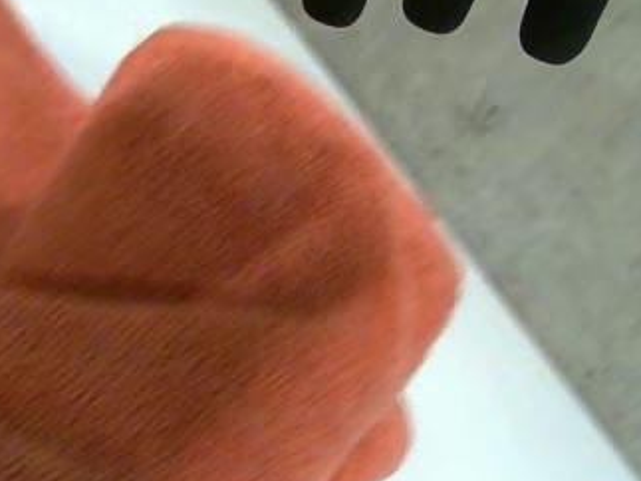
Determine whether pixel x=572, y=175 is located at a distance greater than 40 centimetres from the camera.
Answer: Yes
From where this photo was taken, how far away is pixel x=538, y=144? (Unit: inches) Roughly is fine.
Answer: 22 inches
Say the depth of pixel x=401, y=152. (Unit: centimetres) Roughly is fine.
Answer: 61 centimetres
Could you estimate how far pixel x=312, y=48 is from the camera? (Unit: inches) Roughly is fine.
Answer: 25 inches
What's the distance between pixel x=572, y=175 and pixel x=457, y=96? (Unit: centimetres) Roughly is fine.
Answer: 10 centimetres
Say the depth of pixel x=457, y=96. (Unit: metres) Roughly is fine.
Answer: 0.58 metres
